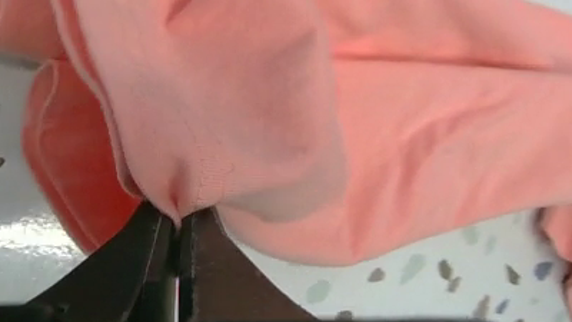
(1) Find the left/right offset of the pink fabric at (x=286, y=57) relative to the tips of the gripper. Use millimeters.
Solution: 33 right
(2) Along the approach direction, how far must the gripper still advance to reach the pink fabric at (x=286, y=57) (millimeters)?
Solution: 53
